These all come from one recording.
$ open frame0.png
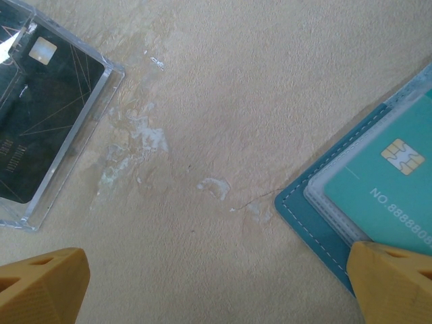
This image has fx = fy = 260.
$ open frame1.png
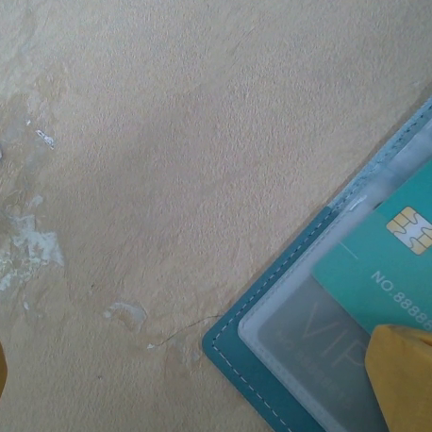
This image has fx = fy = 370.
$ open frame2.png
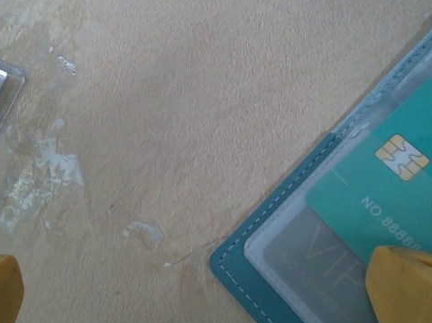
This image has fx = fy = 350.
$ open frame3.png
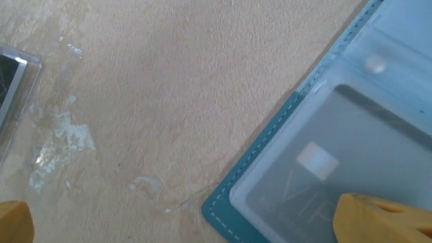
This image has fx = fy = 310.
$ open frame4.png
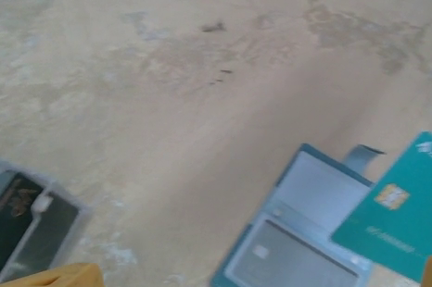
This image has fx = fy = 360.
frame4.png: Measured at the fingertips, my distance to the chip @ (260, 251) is 0.196 m.
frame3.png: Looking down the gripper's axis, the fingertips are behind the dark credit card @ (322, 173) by 0.011 m.
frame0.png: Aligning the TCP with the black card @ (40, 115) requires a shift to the left.
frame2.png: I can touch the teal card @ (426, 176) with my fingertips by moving 0.063 m to the right, 0.022 m up and 0.010 m forward.
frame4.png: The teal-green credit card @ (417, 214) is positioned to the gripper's right.
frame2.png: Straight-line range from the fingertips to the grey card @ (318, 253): 0.037 m.
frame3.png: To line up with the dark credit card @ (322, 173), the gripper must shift right.
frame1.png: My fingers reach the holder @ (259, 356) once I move 0.022 m to the right, 0.011 m down and 0.007 m forward.
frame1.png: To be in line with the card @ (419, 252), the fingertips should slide 0.061 m to the right.
